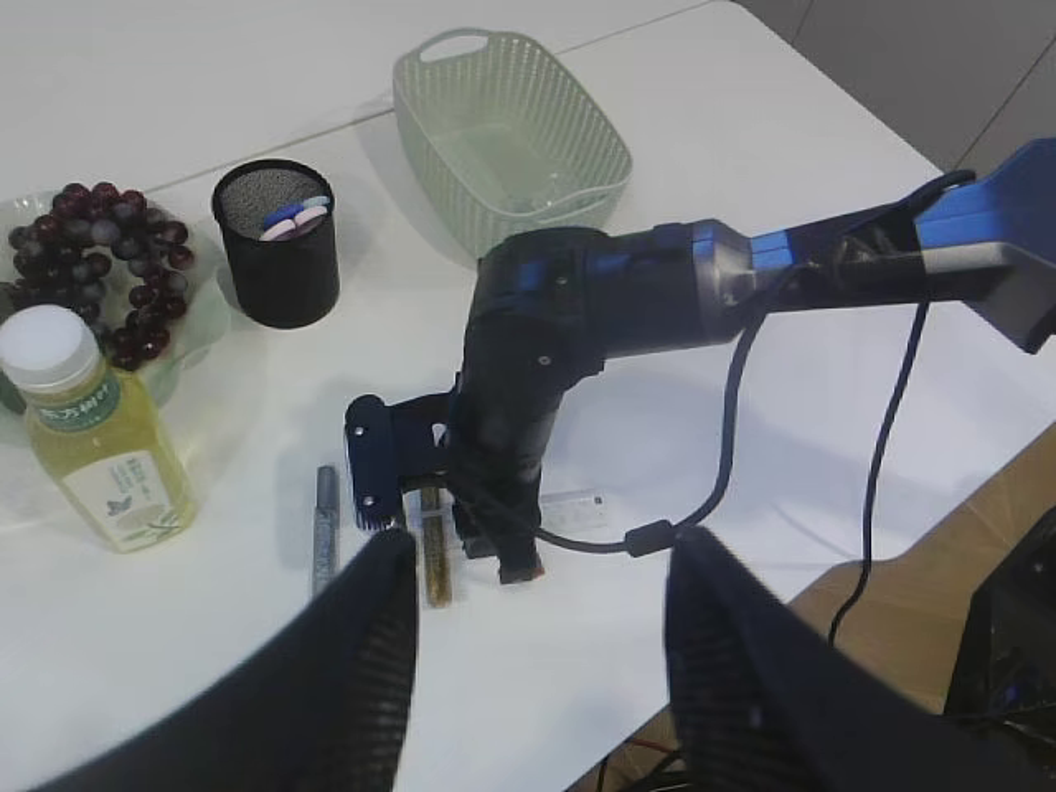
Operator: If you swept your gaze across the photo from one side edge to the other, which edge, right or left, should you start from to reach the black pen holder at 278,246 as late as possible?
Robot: right
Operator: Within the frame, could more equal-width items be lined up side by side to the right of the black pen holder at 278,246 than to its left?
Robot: yes
